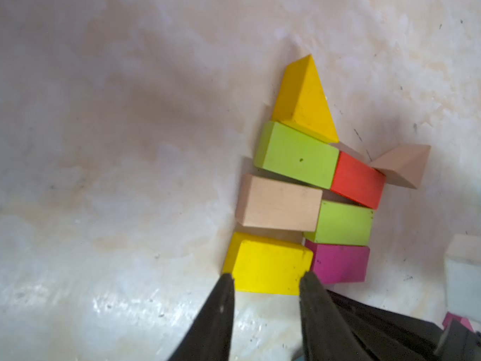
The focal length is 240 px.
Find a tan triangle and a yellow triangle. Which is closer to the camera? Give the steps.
Tan triangle: at (400, 166), depth ≈ 19.6 cm
Yellow triangle: at (304, 100), depth ≈ 14.5 cm
Comparison: 14.5 < 19.6
Closer to the camera: yellow triangle
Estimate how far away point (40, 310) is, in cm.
11.3
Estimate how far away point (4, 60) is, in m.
0.103
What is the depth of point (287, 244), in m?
0.172
